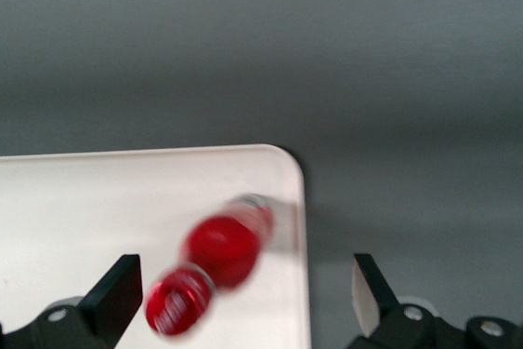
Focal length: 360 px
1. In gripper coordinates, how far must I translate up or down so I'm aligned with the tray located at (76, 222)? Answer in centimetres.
5.6 cm down
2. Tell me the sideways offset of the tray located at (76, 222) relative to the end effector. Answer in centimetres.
17.9 cm to the left
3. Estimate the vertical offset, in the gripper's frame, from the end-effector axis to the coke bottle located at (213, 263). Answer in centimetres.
2.4 cm down
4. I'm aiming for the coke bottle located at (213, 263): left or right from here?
left
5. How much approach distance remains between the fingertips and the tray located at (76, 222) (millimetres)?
192 mm
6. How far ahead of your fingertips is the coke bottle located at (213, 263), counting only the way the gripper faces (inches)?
1.8 in
